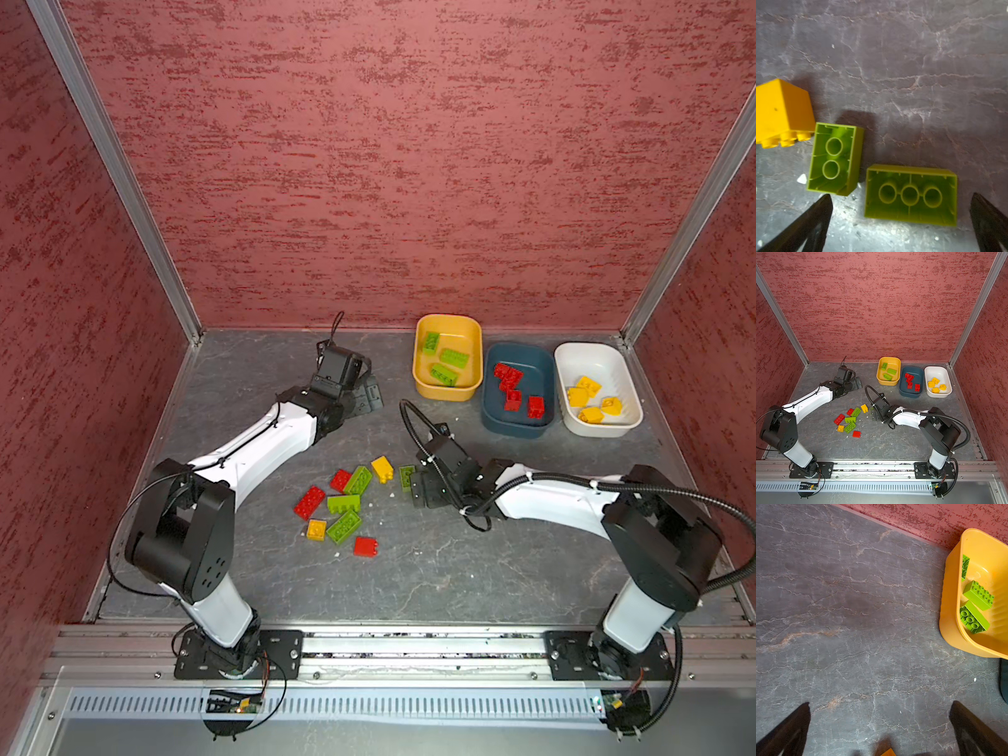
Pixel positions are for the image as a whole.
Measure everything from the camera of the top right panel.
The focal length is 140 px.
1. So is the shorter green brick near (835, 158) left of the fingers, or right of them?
It's left for the shorter green brick near (835, 158).
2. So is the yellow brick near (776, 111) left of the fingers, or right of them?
It's left for the yellow brick near (776, 111).
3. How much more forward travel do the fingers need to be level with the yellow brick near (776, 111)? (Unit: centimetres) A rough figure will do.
4 centimetres in the pointing direction.
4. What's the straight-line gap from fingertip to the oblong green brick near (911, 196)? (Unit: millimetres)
Estimated at 15 millimetres.
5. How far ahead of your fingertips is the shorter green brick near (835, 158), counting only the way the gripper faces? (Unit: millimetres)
31 millimetres forward.
